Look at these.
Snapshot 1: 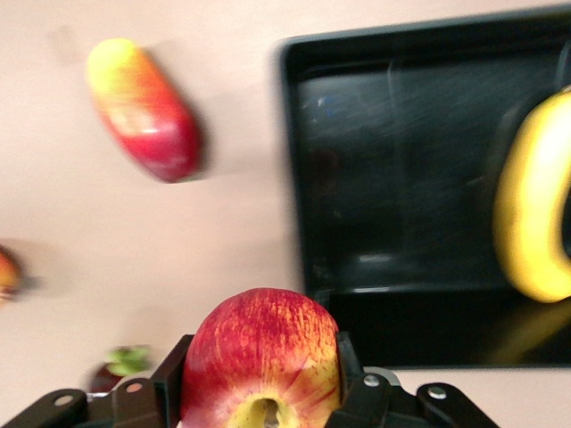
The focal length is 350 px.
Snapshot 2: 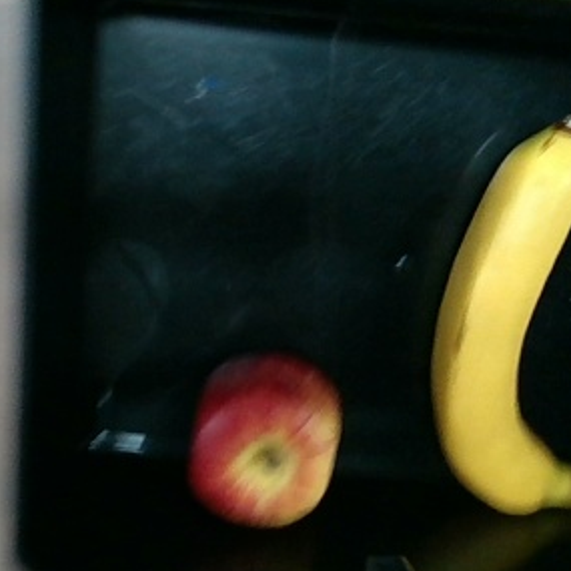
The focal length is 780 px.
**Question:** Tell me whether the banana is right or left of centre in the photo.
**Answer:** right

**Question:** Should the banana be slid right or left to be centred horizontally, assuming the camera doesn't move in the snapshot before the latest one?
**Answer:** left

